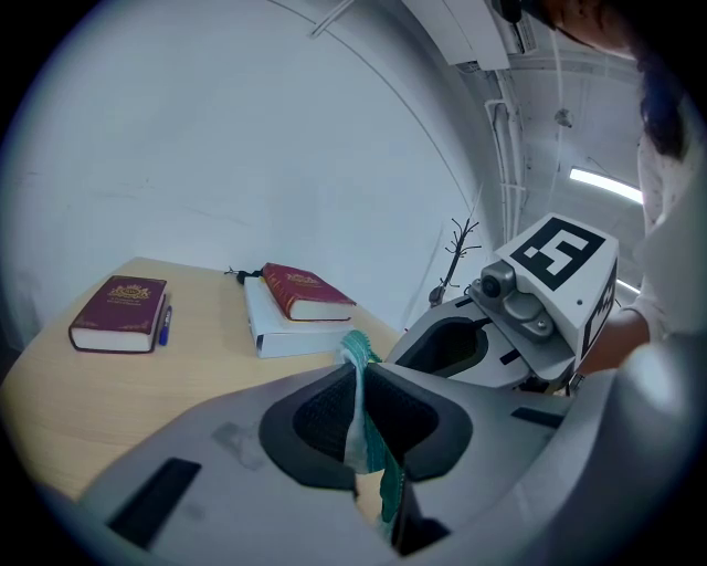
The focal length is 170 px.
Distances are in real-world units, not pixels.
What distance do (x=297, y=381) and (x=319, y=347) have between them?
31.3 cm

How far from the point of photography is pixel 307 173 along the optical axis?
662mm

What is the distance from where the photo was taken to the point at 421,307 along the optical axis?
1.894m

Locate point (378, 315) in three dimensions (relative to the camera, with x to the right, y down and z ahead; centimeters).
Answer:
(18.4, 28.0, 140.9)

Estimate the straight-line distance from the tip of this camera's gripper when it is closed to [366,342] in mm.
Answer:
18

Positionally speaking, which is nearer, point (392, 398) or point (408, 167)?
point (392, 398)

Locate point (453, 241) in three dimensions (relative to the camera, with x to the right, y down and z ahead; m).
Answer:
(1.183, -0.509, 1.854)

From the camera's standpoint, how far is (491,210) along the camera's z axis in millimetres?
2540

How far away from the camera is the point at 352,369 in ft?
0.331

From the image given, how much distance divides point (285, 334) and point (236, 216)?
566 millimetres

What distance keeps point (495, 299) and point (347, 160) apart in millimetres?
924

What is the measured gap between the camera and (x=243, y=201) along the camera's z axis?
554 mm

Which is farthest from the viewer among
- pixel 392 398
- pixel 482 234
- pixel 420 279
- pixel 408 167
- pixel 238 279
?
pixel 482 234

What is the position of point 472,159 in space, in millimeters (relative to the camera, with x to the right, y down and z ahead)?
(1461, -1565, 1579)

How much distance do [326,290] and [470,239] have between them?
2.630m

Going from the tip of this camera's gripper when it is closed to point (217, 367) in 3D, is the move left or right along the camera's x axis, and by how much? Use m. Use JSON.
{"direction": "left", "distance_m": 0.241}

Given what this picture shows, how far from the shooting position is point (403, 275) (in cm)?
143.3

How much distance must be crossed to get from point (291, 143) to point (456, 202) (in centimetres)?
179.3

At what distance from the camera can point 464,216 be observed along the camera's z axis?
185.6 centimetres

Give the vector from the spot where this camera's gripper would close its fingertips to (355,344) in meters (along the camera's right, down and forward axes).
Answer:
(-0.009, -0.007, 0.012)

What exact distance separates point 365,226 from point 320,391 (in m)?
0.996

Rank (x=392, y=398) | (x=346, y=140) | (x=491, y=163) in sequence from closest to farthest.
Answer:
(x=392, y=398), (x=346, y=140), (x=491, y=163)

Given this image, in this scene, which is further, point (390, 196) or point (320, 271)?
point (390, 196)

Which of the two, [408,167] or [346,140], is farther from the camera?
[408,167]

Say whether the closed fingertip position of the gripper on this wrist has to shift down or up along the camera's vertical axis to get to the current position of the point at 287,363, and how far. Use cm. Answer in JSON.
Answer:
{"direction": "down", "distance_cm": 10.6}

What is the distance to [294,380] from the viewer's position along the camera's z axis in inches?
2.94

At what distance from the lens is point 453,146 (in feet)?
4.142
